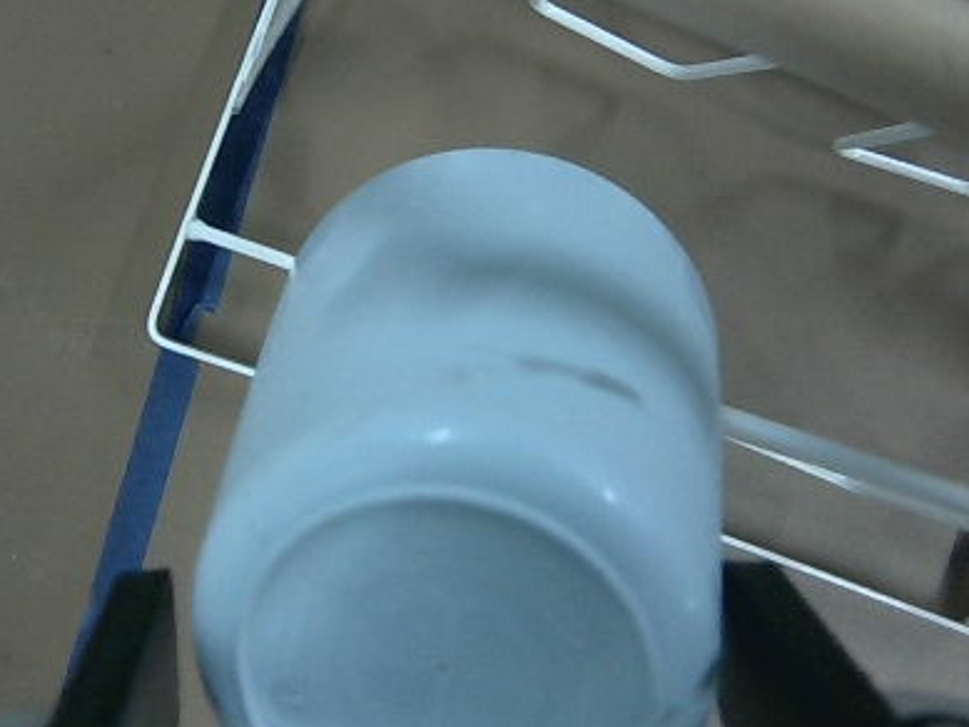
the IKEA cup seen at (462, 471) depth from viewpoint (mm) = 116
